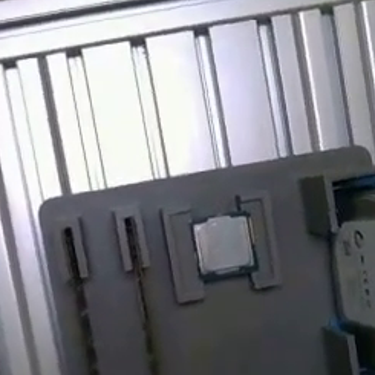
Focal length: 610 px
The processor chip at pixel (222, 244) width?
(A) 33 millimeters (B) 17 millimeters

(A)

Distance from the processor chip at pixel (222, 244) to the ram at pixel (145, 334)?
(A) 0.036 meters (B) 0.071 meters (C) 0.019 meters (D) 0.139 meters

(B)

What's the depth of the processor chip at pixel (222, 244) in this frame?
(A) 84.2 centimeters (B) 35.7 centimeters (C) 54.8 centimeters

(B)

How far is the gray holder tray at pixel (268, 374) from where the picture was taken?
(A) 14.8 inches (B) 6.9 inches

(A)

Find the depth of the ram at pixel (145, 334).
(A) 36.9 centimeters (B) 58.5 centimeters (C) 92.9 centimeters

(A)

